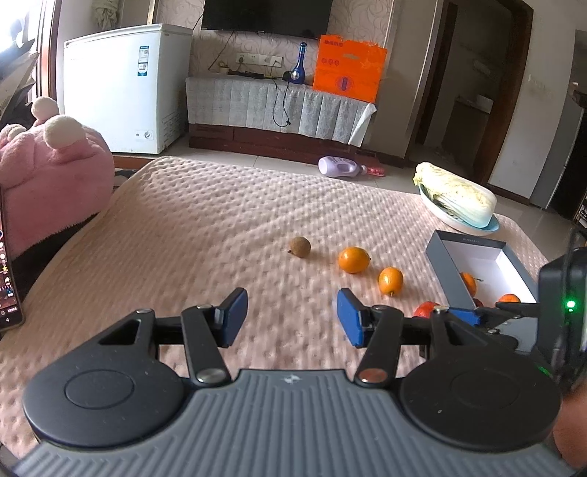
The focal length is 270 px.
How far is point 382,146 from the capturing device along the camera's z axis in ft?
6.89

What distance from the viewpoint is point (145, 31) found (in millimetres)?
1079

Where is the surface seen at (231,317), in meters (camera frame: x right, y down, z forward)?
(-0.026, 0.037, 0.110)

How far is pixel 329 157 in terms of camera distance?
171.5cm

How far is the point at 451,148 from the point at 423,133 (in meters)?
0.41

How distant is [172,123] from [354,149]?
126.3 centimetres

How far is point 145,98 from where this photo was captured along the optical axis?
133.6cm

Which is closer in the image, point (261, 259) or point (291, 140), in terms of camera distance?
point (261, 259)

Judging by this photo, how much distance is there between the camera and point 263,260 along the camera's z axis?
32.8cm

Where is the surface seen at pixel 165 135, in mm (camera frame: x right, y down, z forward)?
(-851, -635, 1612)

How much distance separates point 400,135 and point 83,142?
2.21m

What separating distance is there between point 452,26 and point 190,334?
3884 mm

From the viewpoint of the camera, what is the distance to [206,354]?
0.07 m

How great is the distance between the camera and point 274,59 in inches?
69.15

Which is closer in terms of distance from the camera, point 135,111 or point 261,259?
point 261,259

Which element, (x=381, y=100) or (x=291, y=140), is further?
(x=381, y=100)

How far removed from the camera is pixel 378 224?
44.0cm

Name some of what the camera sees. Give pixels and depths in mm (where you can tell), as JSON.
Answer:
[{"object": "pink plush toy", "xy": [47, 183]}, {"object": "phone", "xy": [7, 278]}, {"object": "brown fruit", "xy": [300, 247], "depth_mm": 337}]
